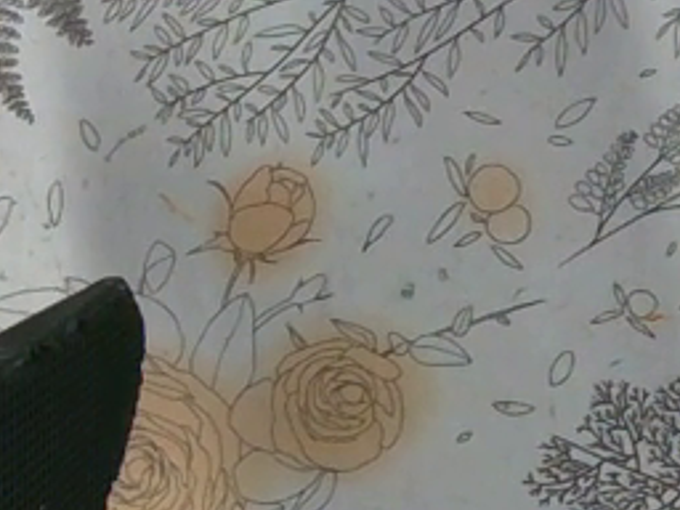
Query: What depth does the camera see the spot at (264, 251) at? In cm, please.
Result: 23.2 centimeters.
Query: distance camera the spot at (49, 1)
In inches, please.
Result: 9.3 inches.
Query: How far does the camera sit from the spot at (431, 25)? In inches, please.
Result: 8.9 inches.
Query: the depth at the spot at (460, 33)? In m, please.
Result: 0.225 meters.
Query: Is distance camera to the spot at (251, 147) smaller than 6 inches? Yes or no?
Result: No.
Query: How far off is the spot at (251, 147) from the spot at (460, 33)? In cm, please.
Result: 4.7 centimeters.
